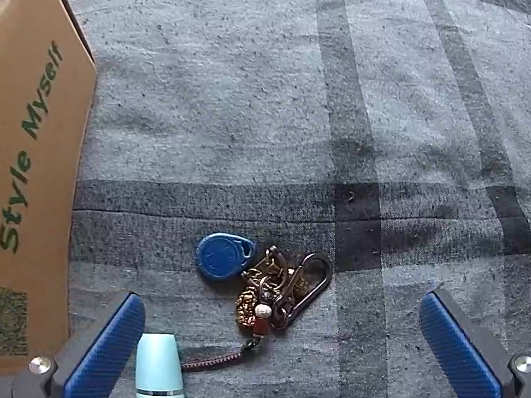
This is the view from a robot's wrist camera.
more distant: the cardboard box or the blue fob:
the blue fob
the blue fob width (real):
3 centimetres
